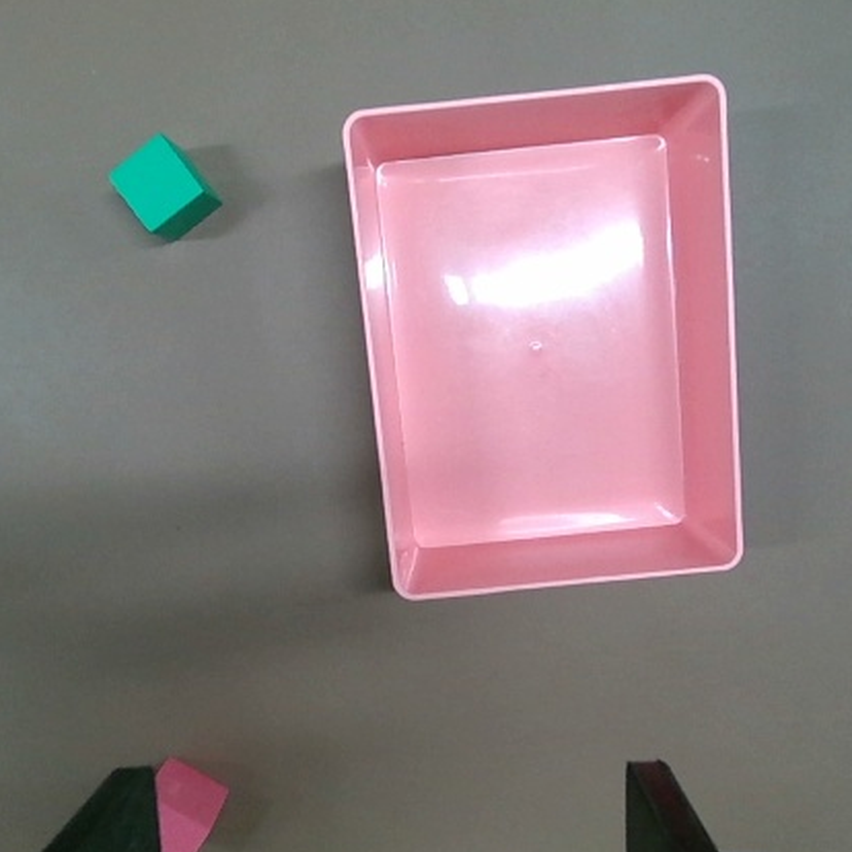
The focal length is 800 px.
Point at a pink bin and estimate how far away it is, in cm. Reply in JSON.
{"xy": [544, 233], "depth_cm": 59.8}
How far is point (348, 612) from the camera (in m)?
0.655
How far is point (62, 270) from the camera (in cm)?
60.9
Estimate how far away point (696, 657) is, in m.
0.657
